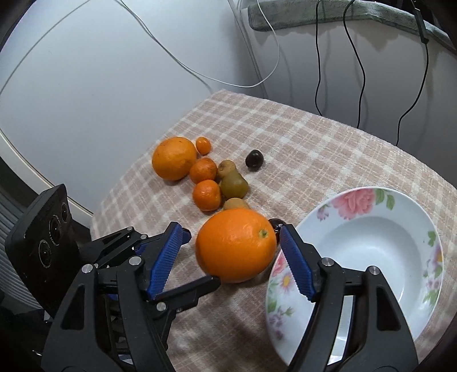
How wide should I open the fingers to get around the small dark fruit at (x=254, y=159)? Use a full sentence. In reality, the small dark fruit at (x=254, y=159) is 2.4 cm wide.
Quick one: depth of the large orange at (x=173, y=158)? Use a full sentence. Seen from the camera, the large orange at (x=173, y=158) lies at a depth of 23.9 cm.
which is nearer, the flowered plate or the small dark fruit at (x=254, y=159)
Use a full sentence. Measured from the camera, the closer of the flowered plate and the small dark fruit at (x=254, y=159) is the flowered plate.
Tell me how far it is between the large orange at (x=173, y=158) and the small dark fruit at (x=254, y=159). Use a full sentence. The straight-line distance between the large orange at (x=173, y=158) and the small dark fruit at (x=254, y=159) is 11.2 cm.
